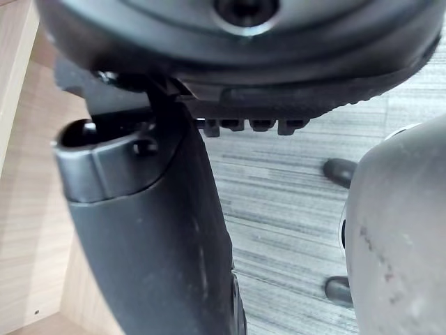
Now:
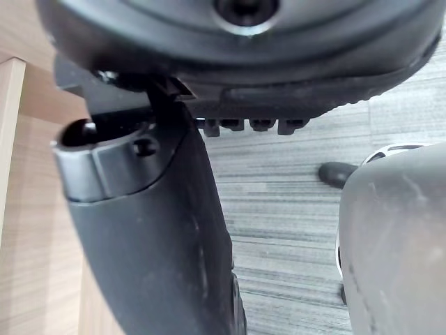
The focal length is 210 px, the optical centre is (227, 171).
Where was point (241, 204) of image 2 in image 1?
[241, 186]
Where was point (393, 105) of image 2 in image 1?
[411, 110]
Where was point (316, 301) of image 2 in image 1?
[298, 290]
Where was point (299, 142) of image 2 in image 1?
[309, 133]
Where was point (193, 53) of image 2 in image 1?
on the gripper
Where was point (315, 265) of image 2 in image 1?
[303, 256]
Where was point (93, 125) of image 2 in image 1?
on the gripper
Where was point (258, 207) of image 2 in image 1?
[258, 192]
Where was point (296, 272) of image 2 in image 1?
[284, 260]
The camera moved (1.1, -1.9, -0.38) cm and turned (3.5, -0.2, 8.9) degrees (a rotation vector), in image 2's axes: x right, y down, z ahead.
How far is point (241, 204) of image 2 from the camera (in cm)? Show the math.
Match in image 1: (241, 186)
Lens distortion: small
With the camera's turn undone = (241, 186) rotated by (-3.5, 0.2, -8.9) degrees = (245, 196)
Shift in y = 196 - 204 = -8 px, too small to triangulate
Depth by eye ≈ 60.1 cm
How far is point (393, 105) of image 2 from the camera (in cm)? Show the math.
Match in image 1: (411, 110)
Lens distortion: small
With the camera's turn undone = (411, 110) rotated by (-3.5, 0.2, -8.9) degrees = (398, 96)
Shift in y = 96 - 105 = -9 px, too small to triangulate
Depth by eye ≈ 48.0 cm
